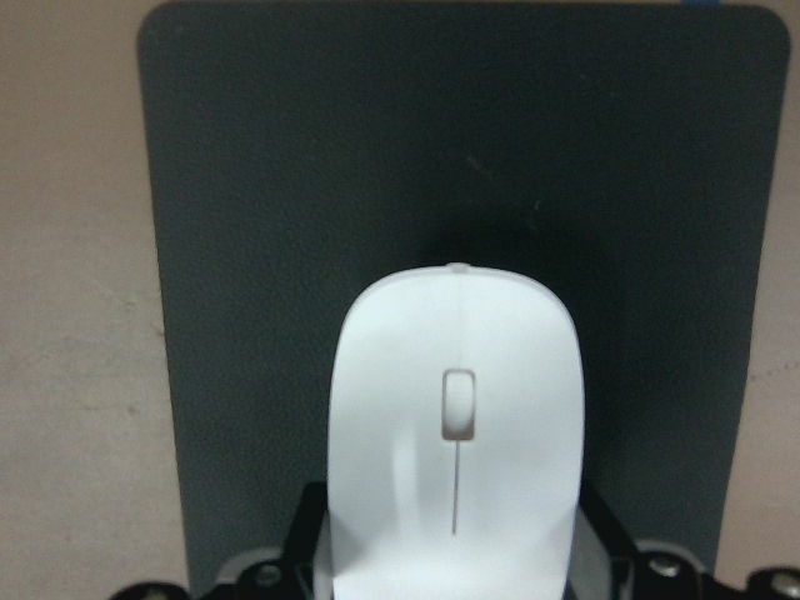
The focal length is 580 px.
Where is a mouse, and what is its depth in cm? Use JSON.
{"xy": [456, 415], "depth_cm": 13.7}
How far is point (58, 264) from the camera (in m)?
0.158
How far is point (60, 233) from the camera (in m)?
0.156
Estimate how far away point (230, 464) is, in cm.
17.2
